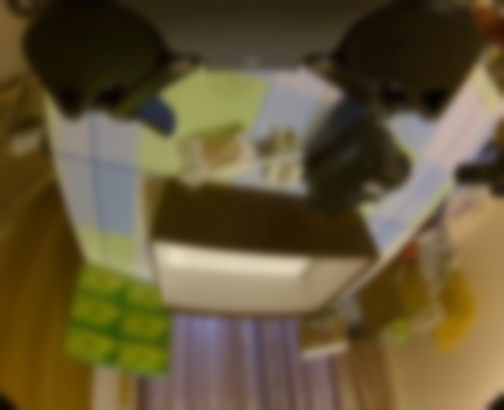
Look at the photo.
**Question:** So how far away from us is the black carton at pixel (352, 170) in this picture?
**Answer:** roughly 25.1 centimetres

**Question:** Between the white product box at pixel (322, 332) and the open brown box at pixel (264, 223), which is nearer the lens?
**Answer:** the open brown box

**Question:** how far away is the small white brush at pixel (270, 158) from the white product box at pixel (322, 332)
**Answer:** roughly 52.8 centimetres

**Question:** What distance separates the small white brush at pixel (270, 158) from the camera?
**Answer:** roughly 28.8 centimetres

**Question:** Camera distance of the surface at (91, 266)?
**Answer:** roughly 48.3 centimetres

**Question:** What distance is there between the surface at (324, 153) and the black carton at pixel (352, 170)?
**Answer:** roughly 6.5 centimetres

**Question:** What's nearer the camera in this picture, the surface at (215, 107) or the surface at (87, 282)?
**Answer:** the surface at (215, 107)

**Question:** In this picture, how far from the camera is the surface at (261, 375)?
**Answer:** roughly 115.4 centimetres

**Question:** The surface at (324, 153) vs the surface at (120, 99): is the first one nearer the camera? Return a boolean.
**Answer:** false

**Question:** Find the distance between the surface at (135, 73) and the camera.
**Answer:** roughly 5.6 centimetres

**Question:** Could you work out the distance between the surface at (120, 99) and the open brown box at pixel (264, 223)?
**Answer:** roughly 26.8 centimetres

